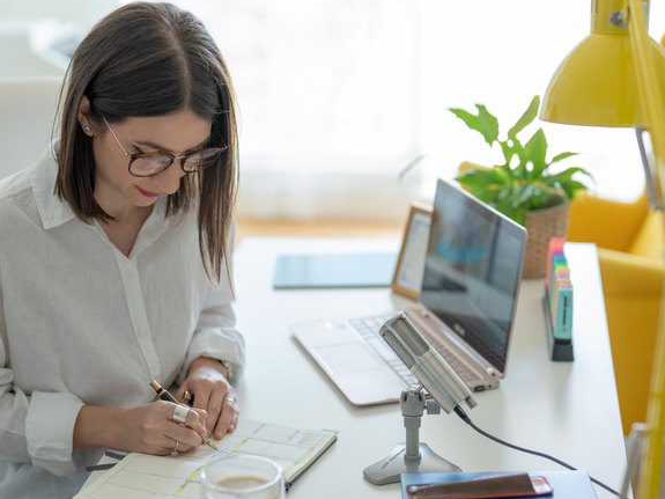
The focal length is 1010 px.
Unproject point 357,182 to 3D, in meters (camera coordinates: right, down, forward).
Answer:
(0.11, -0.29, 4.34)

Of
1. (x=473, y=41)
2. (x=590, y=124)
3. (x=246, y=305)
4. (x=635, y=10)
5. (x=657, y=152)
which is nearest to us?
(x=657, y=152)

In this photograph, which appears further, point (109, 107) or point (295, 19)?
point (295, 19)

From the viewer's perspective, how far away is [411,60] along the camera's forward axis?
4101mm

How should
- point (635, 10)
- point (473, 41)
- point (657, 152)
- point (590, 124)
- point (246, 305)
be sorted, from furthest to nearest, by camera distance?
point (473, 41) > point (246, 305) > point (590, 124) > point (635, 10) > point (657, 152)

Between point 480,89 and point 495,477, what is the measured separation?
304cm

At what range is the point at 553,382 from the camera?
1.52 meters

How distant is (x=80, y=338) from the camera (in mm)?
1408

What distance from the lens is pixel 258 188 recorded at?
4302 mm

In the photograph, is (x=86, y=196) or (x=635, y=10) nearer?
(x=635, y=10)

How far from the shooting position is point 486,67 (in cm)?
399

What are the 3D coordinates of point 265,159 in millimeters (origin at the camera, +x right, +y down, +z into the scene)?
(-284, -382, 4296)

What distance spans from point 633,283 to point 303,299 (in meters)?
0.83

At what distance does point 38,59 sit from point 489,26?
5.56 feet

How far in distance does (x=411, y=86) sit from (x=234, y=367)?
2.76m

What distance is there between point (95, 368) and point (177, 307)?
0.54 ft

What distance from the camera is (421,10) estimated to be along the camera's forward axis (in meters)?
3.99

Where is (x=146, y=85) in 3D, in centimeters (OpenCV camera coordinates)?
(-24, -21, 132)

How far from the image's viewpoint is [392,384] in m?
1.51

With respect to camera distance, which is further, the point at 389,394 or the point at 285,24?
the point at 285,24

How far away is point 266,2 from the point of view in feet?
13.5

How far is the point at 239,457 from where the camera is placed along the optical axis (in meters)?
1.03

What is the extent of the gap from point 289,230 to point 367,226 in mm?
340
